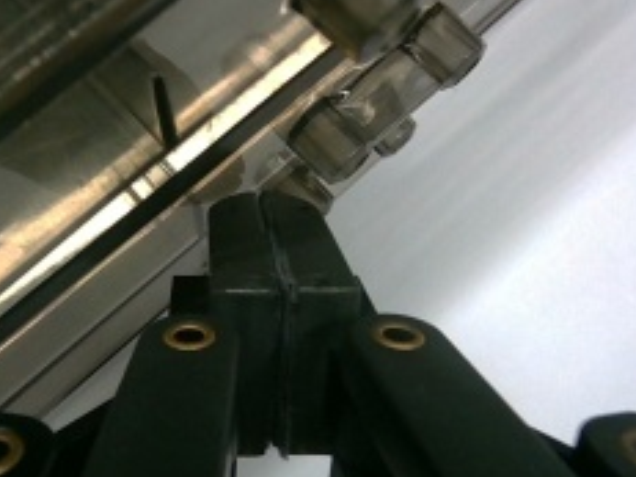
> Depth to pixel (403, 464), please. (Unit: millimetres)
About 63 mm.
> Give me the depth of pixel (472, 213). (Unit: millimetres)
About 154 mm.
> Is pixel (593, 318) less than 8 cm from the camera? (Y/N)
N.
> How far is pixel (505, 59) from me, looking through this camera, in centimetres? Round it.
About 17 cm.
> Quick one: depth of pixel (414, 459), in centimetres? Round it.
About 6 cm.
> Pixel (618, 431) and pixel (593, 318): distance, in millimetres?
About 88 mm.
